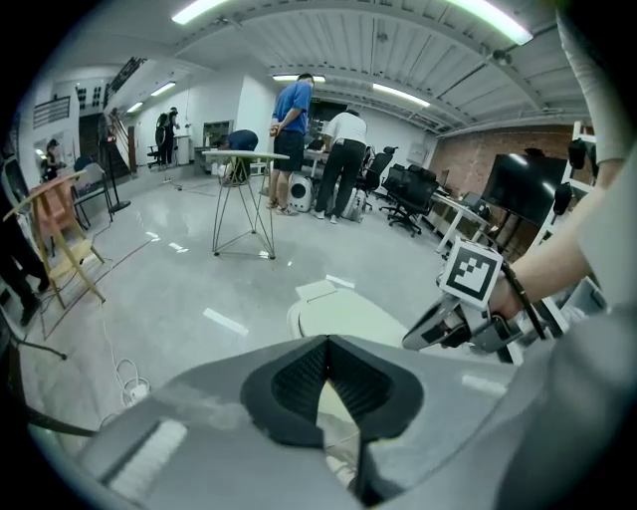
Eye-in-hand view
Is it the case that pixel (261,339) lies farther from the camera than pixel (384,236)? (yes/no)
No
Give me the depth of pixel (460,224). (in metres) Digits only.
2.04
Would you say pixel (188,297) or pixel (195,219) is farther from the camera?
pixel (195,219)
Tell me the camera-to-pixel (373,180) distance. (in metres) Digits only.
2.32
